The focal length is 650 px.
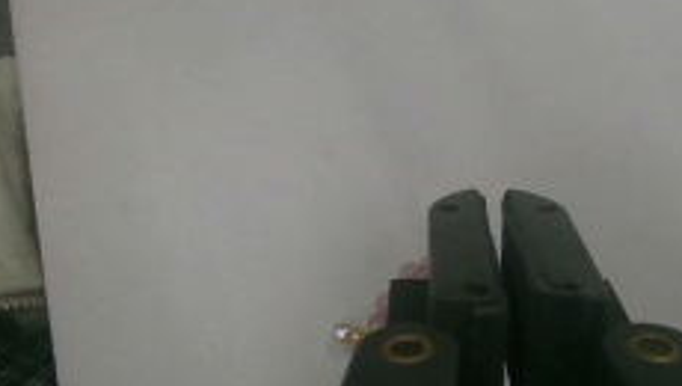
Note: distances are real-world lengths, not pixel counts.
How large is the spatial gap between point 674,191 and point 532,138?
31 millimetres

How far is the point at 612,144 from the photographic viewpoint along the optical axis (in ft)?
0.43

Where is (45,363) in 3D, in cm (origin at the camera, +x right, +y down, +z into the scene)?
(-7.3, 4.3, 17.0)

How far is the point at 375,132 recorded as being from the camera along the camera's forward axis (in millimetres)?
137

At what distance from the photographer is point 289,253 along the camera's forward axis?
0.13 m

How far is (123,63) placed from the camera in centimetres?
14.8

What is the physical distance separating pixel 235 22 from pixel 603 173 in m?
0.09

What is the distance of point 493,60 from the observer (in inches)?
5.55

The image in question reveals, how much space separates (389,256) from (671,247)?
0.185ft

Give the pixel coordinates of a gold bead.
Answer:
(354,331)

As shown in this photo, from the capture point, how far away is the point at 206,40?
0.488 ft

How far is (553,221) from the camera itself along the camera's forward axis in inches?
3.46

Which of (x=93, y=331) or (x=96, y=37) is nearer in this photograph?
(x=93, y=331)

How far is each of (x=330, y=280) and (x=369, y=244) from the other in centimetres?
1.0

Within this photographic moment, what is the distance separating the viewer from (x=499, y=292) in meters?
0.07

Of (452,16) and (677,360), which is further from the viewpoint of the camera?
(452,16)

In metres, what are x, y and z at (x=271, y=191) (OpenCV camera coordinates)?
(-0.014, 0.000, 0.134)
